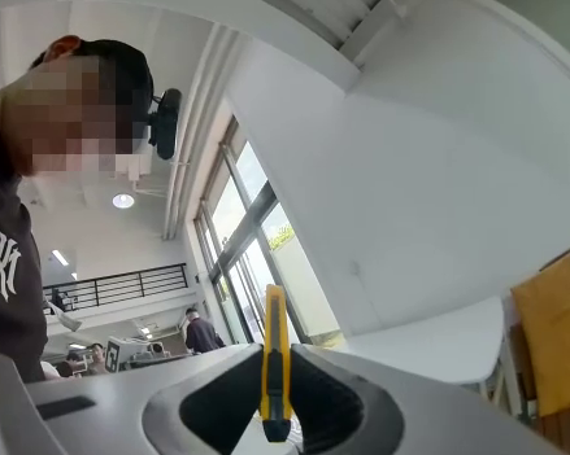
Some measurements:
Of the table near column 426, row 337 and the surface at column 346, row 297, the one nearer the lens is the table near column 426, row 337.
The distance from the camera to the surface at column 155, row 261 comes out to 564 centimetres.
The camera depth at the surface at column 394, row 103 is 120 centimetres.
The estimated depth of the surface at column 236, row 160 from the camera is 395 centimetres.
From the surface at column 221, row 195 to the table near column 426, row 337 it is 475 centimetres.
